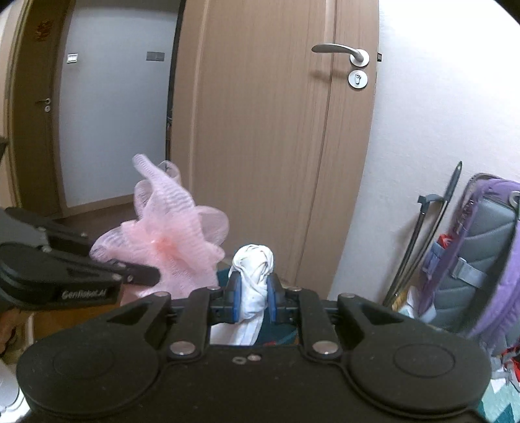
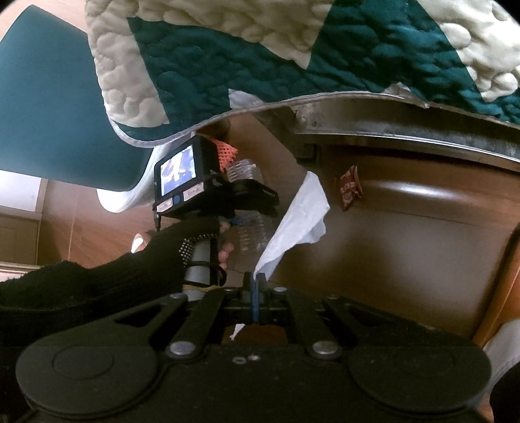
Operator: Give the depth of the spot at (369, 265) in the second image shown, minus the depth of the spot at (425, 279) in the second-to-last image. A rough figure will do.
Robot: -7 in
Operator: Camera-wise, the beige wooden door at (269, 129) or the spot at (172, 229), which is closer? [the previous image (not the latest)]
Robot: The spot at (172, 229)
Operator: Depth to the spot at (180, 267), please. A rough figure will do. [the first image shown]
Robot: Approx. 8 in
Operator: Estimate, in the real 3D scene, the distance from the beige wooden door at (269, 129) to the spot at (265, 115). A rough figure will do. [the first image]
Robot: Approx. 2 in
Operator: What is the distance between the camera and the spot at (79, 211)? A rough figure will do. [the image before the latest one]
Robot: Approx. 67 in
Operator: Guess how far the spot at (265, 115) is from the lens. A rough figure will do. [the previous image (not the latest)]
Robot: Approx. 28 in
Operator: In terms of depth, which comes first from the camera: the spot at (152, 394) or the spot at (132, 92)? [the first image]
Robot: The spot at (152, 394)
